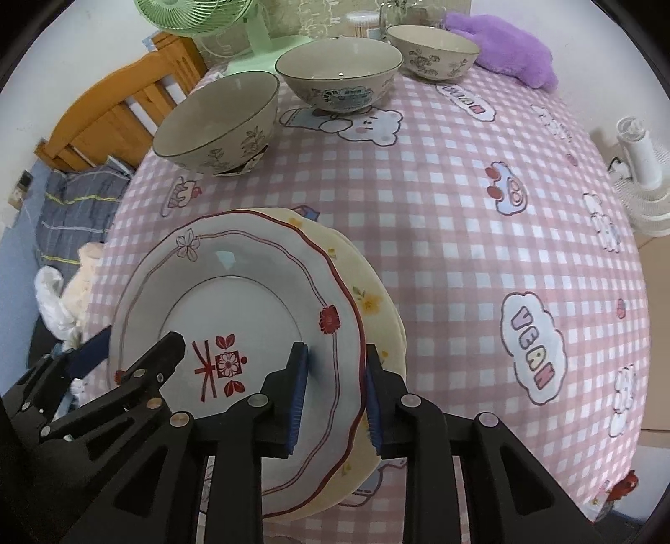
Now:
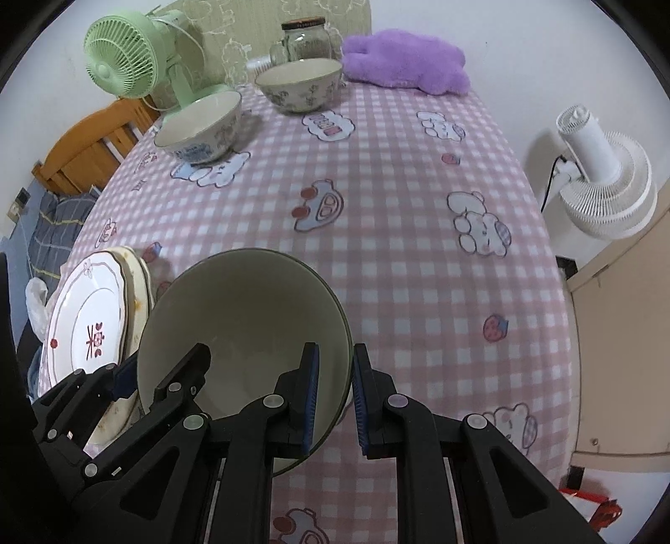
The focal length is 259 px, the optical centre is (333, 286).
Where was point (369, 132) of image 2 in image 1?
[508, 119]
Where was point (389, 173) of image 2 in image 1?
[543, 166]
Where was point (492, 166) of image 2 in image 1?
[595, 170]
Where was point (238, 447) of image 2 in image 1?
on the gripper
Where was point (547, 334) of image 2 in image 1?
[639, 313]
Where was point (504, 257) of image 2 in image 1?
[618, 253]
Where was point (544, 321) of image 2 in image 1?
[638, 304]
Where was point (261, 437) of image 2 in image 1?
on the gripper
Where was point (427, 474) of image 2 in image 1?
on the gripper
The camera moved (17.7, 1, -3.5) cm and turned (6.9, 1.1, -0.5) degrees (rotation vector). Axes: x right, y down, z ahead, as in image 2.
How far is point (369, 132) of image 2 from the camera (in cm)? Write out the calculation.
Same point in image 1: (508, 119)
Lens distortion: too large to triangulate
Depth ~ 28.3 cm
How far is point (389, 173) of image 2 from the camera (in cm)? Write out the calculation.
Same point in image 1: (543, 166)
Lens distortion: too large to triangulate
Depth ~ 25.0 cm
